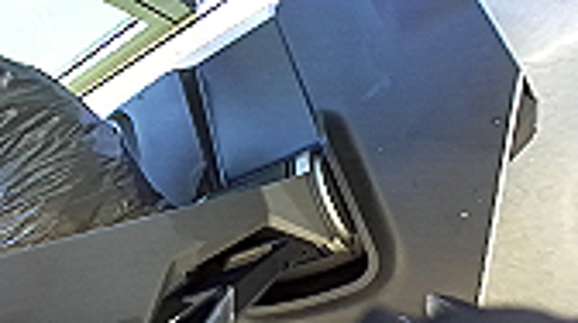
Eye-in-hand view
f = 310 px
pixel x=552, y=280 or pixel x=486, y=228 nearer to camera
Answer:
In the depth comparison of pixel x=552, y=280 and pixel x=486, y=228, the closer one is pixel x=486, y=228.
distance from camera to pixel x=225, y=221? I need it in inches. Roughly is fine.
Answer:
Relative to the camera, pixel x=225, y=221 sits at a depth of 8 inches.
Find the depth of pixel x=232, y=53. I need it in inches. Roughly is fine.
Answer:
Pixel x=232, y=53 has a depth from the camera of 21 inches.
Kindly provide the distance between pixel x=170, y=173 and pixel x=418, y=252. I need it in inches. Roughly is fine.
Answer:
Pixel x=170, y=173 and pixel x=418, y=252 are 16 inches apart.
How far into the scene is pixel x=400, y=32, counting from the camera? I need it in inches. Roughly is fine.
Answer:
The camera sees pixel x=400, y=32 at a depth of 15 inches.
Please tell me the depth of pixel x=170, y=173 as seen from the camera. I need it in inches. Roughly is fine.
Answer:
The distance between the lens and pixel x=170, y=173 is 21 inches.
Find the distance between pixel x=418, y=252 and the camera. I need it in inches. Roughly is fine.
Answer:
The distance between the lens and pixel x=418, y=252 is 14 inches.
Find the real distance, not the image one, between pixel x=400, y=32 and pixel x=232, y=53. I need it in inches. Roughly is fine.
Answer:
As the crow flies, pixel x=400, y=32 to pixel x=232, y=53 is 11 inches.
